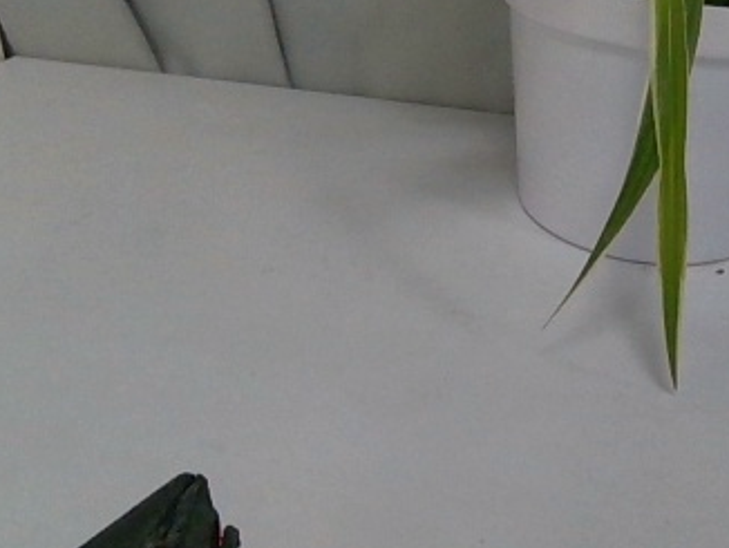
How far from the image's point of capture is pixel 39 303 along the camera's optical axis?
41.7cm

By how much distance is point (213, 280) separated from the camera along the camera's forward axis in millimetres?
433

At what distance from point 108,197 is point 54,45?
23.5 centimetres

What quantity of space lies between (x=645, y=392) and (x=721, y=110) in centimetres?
12.9

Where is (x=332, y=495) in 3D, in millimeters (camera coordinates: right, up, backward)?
(-11, -75, -304)

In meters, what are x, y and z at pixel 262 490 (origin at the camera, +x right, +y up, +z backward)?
(-0.034, -0.074, -0.307)

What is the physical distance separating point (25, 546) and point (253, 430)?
0.09 meters

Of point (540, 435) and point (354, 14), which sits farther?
point (354, 14)

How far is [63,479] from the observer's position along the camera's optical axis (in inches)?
12.45

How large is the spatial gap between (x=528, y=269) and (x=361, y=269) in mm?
82

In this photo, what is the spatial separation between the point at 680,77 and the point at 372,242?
0.20 metres

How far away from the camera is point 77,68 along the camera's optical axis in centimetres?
69.8

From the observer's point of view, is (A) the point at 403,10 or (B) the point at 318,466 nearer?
(B) the point at 318,466

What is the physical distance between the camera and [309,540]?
0.28 metres

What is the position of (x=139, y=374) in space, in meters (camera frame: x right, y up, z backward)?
(-0.088, -0.041, -0.369)

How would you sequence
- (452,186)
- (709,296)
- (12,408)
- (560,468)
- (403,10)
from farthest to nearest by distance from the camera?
(403,10)
(452,186)
(709,296)
(12,408)
(560,468)

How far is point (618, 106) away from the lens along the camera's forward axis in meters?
0.39

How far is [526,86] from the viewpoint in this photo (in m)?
0.44

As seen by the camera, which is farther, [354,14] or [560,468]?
[354,14]

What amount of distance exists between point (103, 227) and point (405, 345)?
7.42 inches

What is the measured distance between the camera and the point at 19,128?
0.60 metres

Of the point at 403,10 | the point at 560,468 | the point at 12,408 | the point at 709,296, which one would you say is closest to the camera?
the point at 560,468

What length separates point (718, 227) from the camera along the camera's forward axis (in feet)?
1.39
